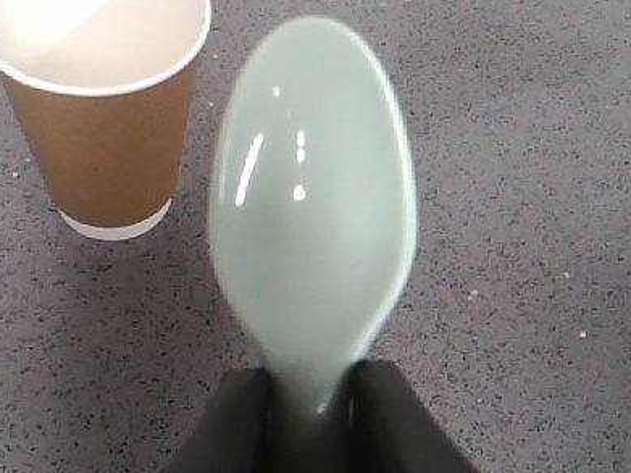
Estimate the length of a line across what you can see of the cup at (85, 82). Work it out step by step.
Real span: about 8.2 cm
Endpoints: (17, 115), (209, 23)
Span in the image = sqrt((209 - 17)^2 + (115 - 23)^2) = 213 px
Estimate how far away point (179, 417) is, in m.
0.36
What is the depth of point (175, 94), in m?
0.31
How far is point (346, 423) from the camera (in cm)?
11.4
